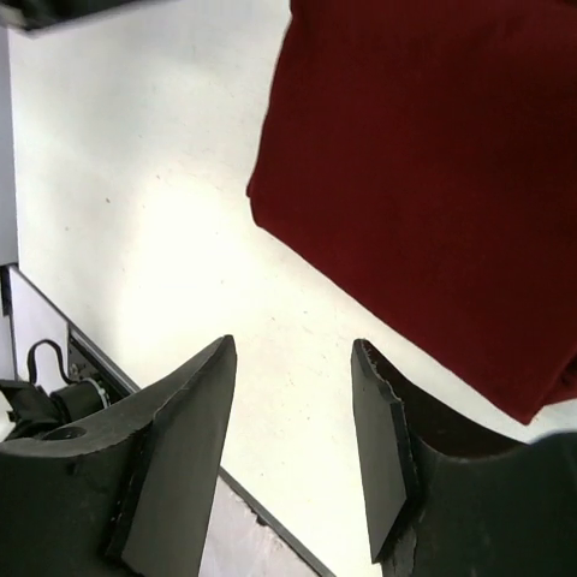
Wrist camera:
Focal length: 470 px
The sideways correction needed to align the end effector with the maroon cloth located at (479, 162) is 9.0 cm right.
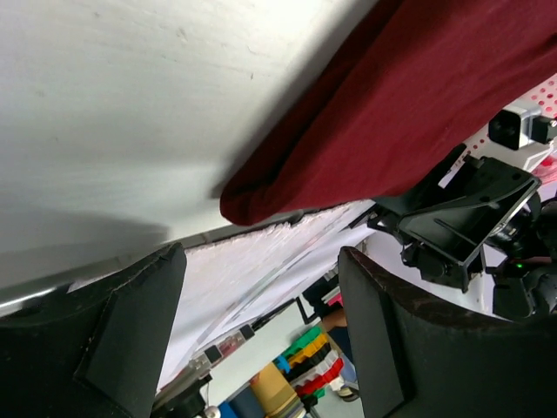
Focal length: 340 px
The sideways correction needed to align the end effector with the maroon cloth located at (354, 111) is 3.5 cm right.
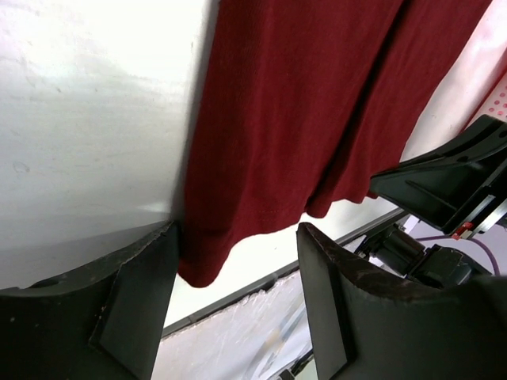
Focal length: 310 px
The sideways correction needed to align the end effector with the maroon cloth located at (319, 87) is 4.0 cm right.
